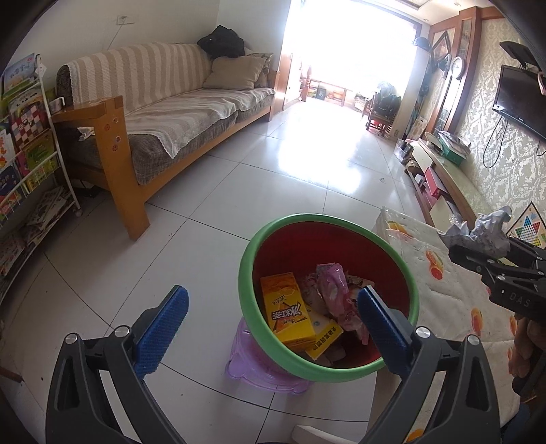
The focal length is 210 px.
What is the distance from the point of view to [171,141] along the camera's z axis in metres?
0.734

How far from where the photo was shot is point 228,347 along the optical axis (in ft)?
1.863

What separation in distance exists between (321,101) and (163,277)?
14.290 feet

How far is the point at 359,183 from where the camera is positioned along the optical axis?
1411mm

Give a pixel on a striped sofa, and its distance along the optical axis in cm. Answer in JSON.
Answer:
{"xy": [163, 113], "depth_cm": 86.2}

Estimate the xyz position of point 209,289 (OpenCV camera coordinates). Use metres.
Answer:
(-0.228, 0.209, 0.697)

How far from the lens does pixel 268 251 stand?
296 mm

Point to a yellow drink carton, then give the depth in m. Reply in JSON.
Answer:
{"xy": [286, 307], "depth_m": 0.274}

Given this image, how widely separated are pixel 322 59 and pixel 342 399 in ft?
16.255

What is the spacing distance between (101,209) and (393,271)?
1.267 m

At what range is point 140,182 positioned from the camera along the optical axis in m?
0.687

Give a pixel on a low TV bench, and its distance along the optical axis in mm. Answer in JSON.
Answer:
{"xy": [449, 177], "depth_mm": 976}

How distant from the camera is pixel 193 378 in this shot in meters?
0.476

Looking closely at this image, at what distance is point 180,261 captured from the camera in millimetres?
754

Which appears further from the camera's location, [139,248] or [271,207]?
[271,207]

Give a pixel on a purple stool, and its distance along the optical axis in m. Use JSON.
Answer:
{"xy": [252, 368], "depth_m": 0.378}

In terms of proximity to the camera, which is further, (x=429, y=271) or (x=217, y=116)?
(x=217, y=116)

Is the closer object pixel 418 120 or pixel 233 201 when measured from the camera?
pixel 233 201

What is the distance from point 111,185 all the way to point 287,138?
5.070 ft

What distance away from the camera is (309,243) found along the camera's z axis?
34.2 centimetres

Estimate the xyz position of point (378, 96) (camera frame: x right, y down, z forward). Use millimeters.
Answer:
(1537, -1953, 2331)

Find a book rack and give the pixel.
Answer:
(27,153)
